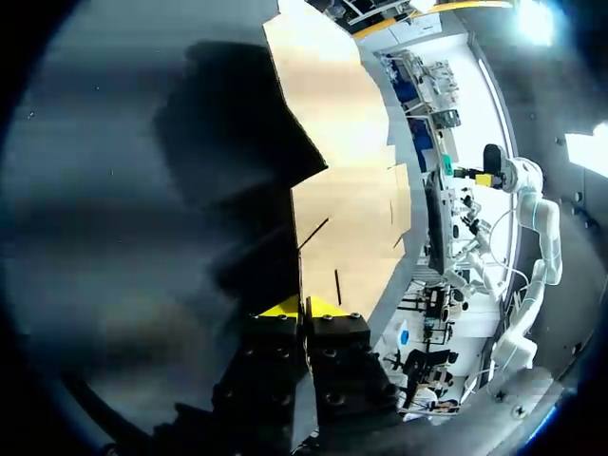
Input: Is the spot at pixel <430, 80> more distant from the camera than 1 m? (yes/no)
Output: Yes
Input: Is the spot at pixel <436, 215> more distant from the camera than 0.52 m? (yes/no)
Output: Yes
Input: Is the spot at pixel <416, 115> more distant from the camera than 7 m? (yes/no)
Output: No
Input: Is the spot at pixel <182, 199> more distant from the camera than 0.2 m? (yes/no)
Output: No
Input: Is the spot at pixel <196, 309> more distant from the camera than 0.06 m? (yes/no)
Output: Yes
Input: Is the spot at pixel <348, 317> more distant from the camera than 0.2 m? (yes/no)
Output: No
